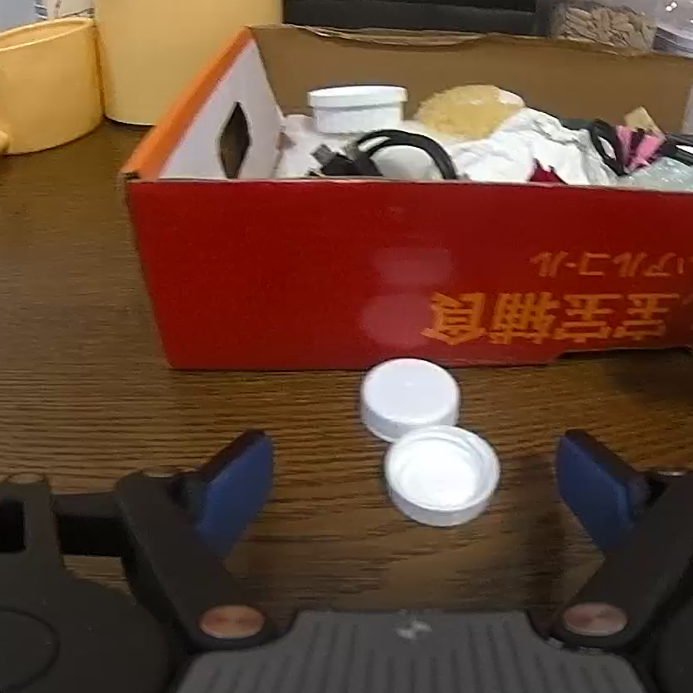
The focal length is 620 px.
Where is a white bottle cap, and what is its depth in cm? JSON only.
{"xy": [440, 473], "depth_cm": 16.0}
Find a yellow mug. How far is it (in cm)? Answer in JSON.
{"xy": [34, 80], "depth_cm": 33.3}
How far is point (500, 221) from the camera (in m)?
0.171
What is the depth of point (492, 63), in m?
0.369
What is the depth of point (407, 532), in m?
0.155
